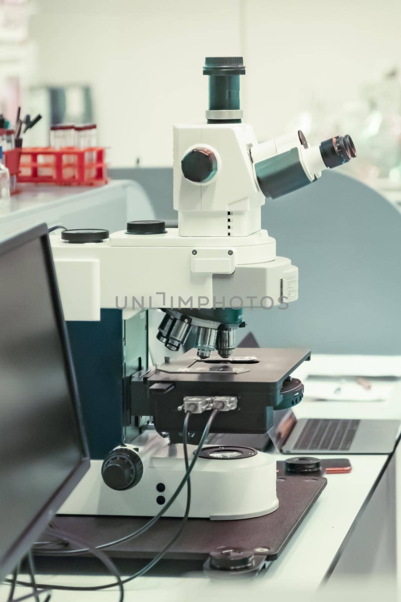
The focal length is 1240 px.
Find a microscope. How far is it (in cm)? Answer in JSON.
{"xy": [199, 306], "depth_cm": 161.9}
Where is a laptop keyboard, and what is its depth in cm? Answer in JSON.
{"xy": [326, 435], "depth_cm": 207.5}
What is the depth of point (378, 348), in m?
2.653
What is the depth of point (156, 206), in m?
2.673
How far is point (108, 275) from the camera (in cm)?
164.0
